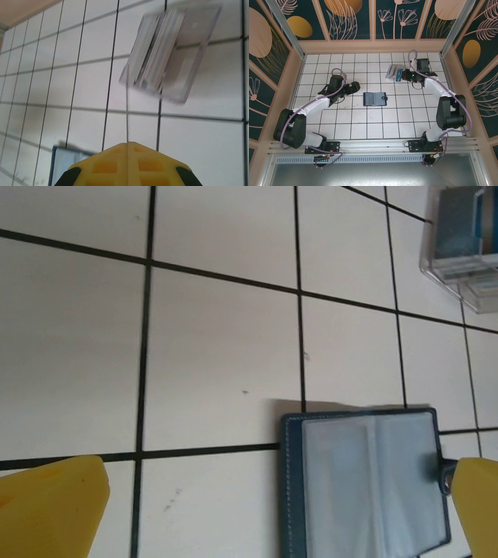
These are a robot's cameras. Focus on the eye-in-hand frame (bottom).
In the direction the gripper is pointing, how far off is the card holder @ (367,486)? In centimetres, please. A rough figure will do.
It's 10 centimetres.
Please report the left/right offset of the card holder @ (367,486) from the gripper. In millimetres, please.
Around 58 millimetres to the right.
